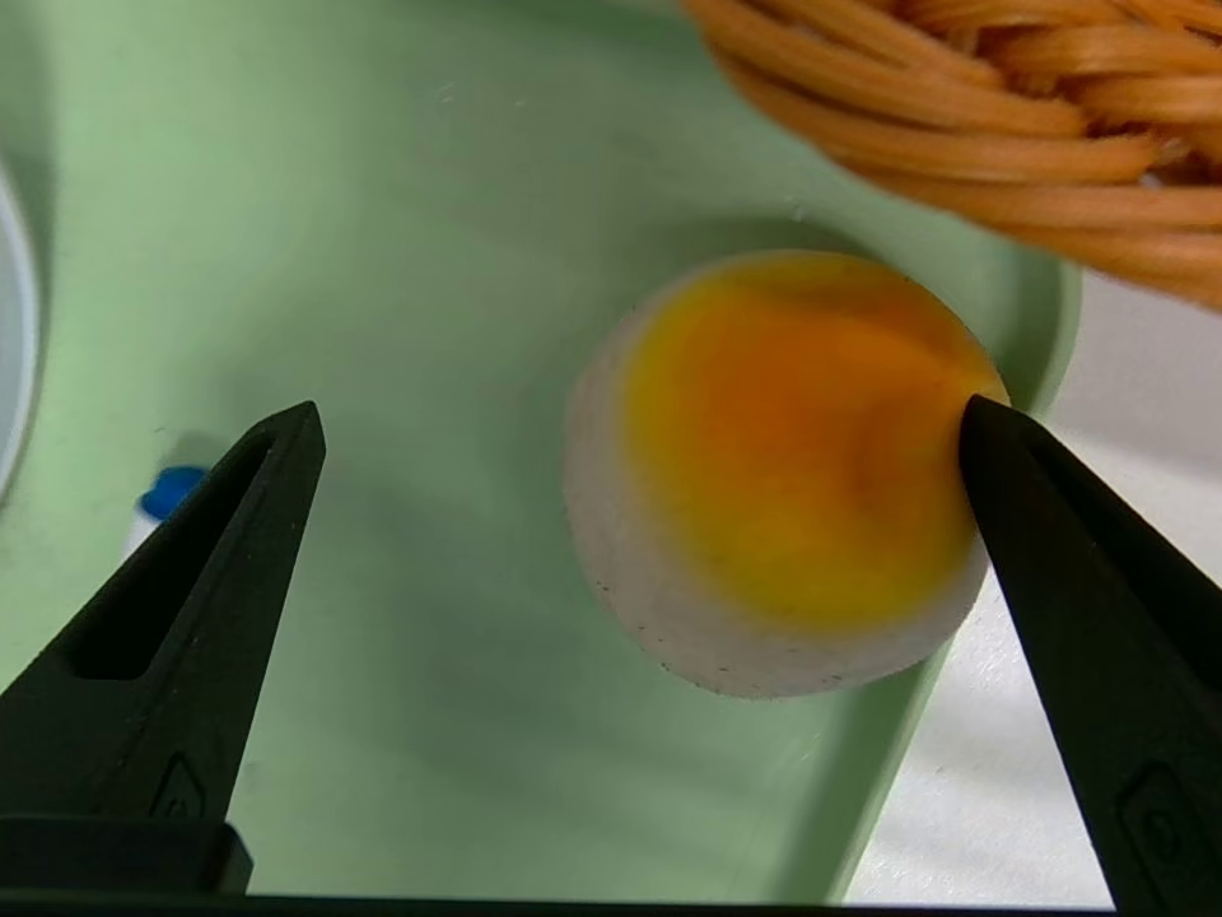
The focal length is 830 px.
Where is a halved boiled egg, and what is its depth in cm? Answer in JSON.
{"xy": [774, 524], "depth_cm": 11.5}
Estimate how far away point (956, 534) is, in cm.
12.1
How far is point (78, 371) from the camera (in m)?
0.161
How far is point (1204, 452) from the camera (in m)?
0.155
